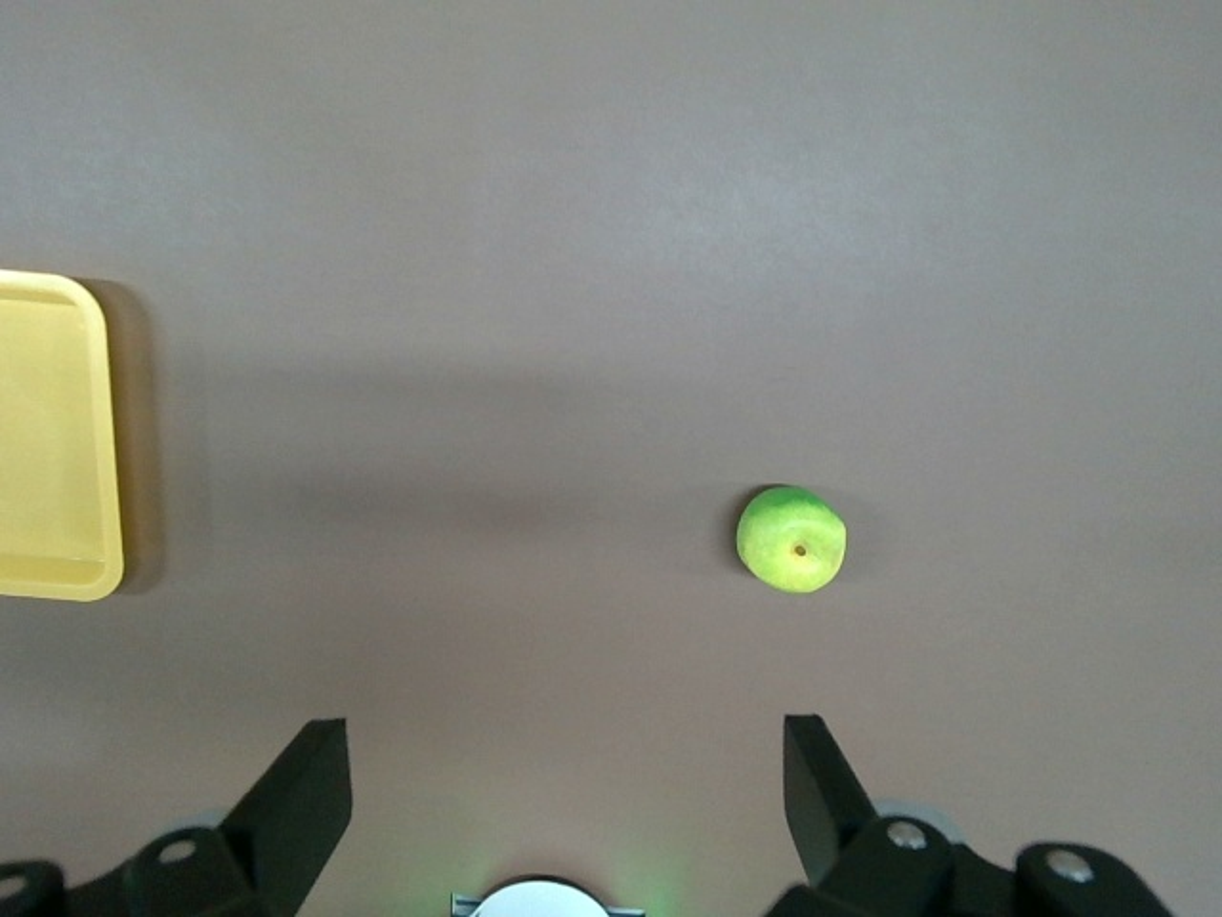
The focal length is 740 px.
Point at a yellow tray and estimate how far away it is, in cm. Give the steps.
Pixel: (62, 545)
Edge pixels: (61, 277), (61, 597)
Size in pixels = 597 - 277 = 320 px
True size ≈ 25.9 cm
Depth = focal length * true size / size in pixels = 740 * 25.9 / 320 = 59.9 cm
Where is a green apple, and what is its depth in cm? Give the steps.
Pixel: (791, 535)
Edge pixels: (745, 509), (837, 570)
Size in pixels = sqrt((837 - 745)^2 + (570 - 509)^2) = 110 px
True size ≈ 8.2 cm
Depth = focal length * true size / size in pixels = 740 * 8.2 / 110 = 55.2 cm
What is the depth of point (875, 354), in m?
0.58
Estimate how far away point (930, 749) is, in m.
0.66
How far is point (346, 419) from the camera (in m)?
0.60
